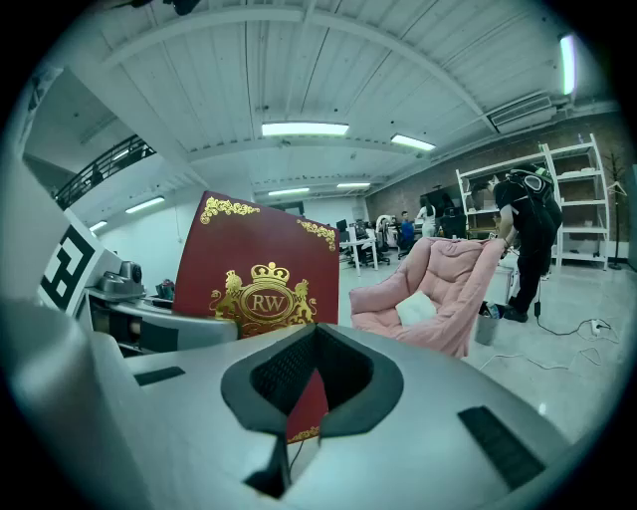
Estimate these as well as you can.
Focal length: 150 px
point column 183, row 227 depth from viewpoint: 9 ft.
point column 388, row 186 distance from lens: 16 ft.
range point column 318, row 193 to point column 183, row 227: 13 ft.
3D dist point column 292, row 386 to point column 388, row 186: 20 ft.
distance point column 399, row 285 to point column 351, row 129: 9 ft.
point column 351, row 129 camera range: 7 ft.
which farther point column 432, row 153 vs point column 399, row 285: Point column 432, row 153.
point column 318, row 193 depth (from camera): 16 ft.
